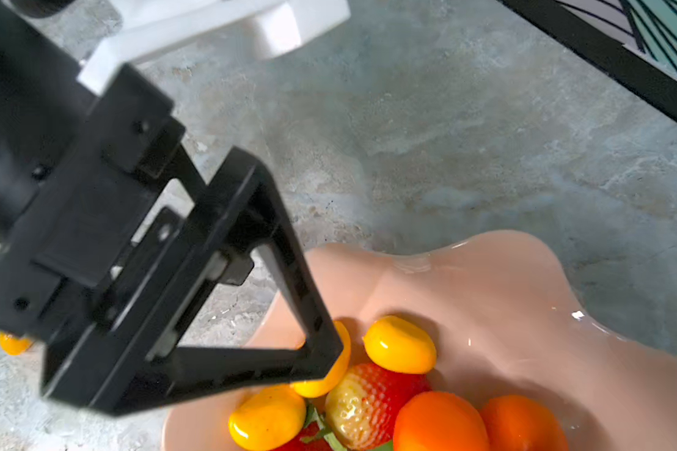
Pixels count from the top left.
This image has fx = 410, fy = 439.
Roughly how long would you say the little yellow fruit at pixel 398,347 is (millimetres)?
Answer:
It's 35 millimetres long.
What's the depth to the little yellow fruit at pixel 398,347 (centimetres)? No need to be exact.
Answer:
It's roughly 20 centimetres from the lens.
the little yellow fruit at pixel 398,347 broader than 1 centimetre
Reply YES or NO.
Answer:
YES
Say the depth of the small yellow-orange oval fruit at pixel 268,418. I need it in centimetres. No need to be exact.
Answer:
It's about 20 centimetres away.
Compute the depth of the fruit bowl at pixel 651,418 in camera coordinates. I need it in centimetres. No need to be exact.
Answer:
18 centimetres from the camera.
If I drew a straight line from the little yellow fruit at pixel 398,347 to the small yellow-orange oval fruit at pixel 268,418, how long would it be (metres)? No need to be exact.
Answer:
roughly 0.07 metres
